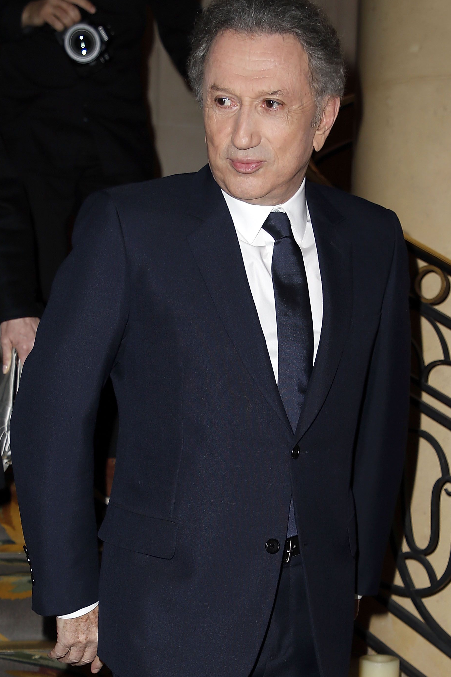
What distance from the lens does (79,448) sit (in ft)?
4.22

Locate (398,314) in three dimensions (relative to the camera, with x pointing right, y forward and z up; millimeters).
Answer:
(296, 1547, 42)

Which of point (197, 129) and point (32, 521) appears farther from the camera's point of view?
point (197, 129)

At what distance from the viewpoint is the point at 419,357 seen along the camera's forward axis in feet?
7.89

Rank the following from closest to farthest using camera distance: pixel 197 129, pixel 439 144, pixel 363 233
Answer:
pixel 363 233, pixel 439 144, pixel 197 129

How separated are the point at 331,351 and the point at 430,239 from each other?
1180mm

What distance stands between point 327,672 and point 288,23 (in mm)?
965

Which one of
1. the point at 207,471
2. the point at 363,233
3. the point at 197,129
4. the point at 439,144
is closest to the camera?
the point at 207,471

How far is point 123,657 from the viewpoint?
1.28 m

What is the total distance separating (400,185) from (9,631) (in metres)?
1.67

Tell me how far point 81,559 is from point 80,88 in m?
1.96

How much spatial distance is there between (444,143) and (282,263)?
1.23 m

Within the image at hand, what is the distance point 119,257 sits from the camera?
1.30m

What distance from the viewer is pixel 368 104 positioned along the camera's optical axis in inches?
103

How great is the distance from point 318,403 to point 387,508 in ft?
1.19

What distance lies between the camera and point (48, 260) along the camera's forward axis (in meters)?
2.89

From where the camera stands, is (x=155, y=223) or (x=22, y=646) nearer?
(x=155, y=223)

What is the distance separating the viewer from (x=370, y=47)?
260 cm

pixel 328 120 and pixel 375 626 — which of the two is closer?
pixel 328 120

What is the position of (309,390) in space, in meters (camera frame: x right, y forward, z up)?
(0.12, 1.32, -0.08)

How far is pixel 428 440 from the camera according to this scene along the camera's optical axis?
2.40 m

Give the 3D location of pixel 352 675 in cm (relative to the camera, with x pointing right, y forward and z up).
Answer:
(39, 273, -103)

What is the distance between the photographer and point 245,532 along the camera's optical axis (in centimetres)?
128
